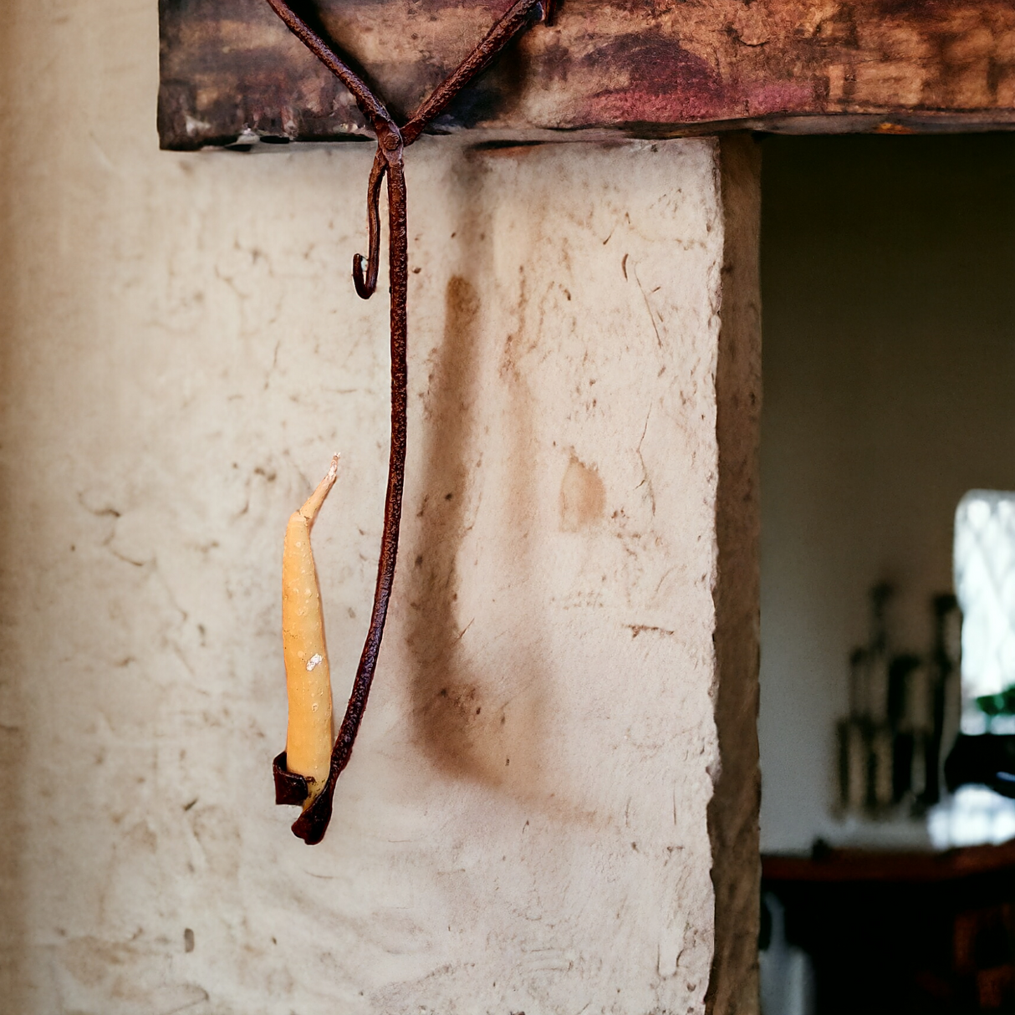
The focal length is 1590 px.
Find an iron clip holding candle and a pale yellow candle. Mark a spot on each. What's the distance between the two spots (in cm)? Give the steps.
Iron clip holding candle: at (296, 540), depth ≈ 82.2 cm
Pale yellow candle: at (307, 646), depth ≈ 82.2 cm
Difference in the image plane ≈ 5.5 cm
Depth difference = 82.2 - 82.2 = 0.0 cm
Straight-line distance = √(difference in the image plane² + depth difference²) = √(5.5² + 0.0²) = 5.5 cm
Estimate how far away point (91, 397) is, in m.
0.95
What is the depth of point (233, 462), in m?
0.92
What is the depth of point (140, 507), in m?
0.94
